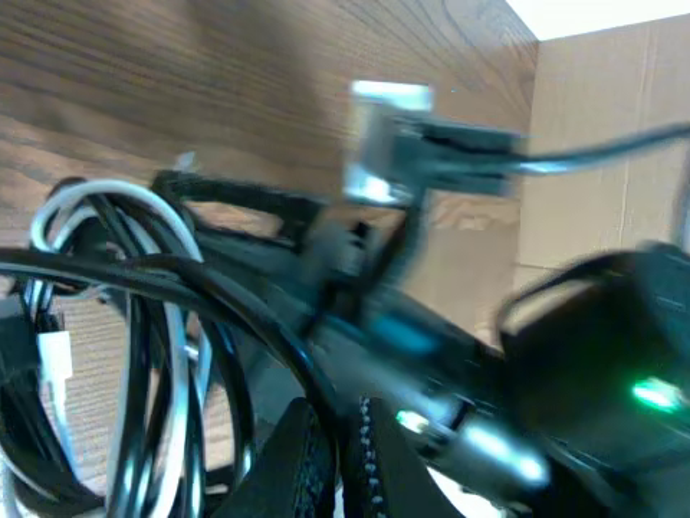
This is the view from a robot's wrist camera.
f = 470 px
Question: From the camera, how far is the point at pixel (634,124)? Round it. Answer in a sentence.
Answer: From the viewpoint of this photo, the point at pixel (634,124) is 75 centimetres away.

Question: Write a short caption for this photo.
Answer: Tangled cables and black equipment on wood

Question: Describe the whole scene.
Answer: Looped black and white cables lie on the left of a wood-grain surface, with a thick black cable crossing in front of them. Blurry black equipment with shiny parts and small green glows fills the middle and right, and a plain tan surface is visible at the upper right. The dark tips of a gripper poke in at the bottom edge.

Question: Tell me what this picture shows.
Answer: It shows a close-up of bundled black and white cables beside blurry black equipment on a wood-grain surface, with dark gripper tips at the bottom.

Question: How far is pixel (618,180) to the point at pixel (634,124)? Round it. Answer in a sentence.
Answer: Going straight from pixel (618,180) to the point at pixel (634,124) covers 9 centimetres.

